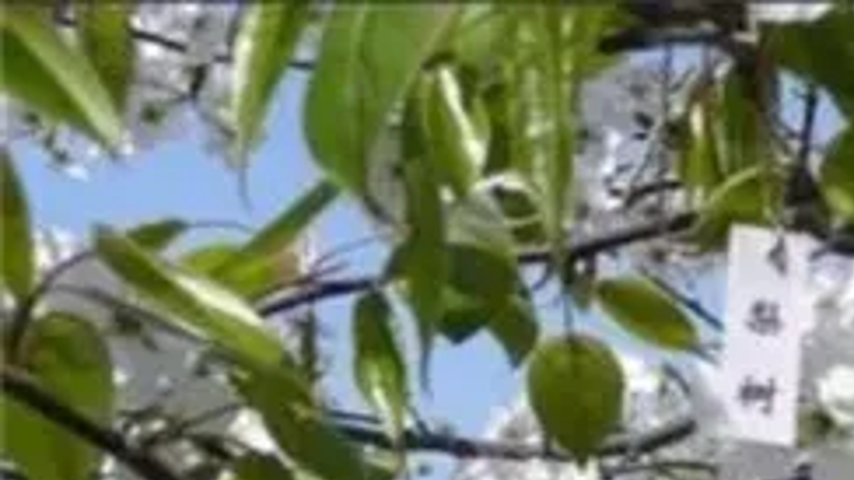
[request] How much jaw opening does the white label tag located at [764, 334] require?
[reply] 0.02 m or so.
